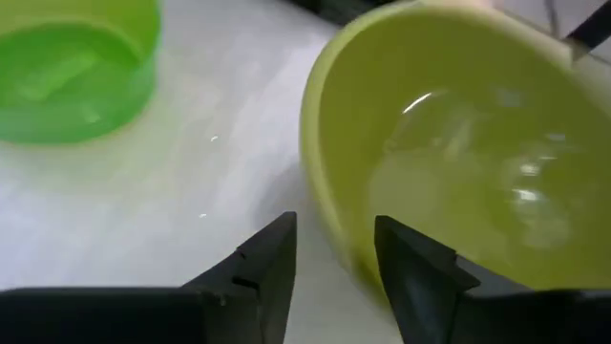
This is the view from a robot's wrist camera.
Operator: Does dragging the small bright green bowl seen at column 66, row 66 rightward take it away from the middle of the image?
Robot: no
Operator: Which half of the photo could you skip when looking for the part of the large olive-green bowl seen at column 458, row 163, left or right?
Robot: left
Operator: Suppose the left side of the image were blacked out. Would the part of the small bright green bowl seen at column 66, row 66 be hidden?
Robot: yes
